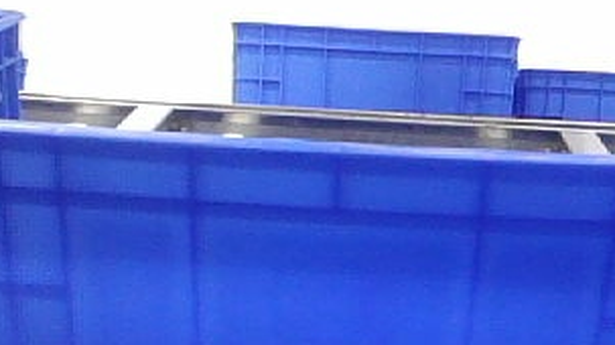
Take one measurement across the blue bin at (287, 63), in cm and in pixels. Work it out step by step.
Real size ~ 41.6 cm
Edges: (234, 62), (513, 78)
Size in the image = sqrt((513 - 234)**2 + (78 - 62)**2) = 279 px
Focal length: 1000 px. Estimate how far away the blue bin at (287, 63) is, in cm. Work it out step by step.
Distance from the camera = focal length * real size / size in the image = 1000 * 41.6 / 279 = 149.1 cm
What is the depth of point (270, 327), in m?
0.50
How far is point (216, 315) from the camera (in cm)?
50.2
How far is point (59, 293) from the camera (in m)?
0.50
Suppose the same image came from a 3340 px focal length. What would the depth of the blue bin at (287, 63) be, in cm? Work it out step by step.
Distance from the camera = focal length * real size / size in the image = 3340 * 41.6 / 279 = 498.0 cm
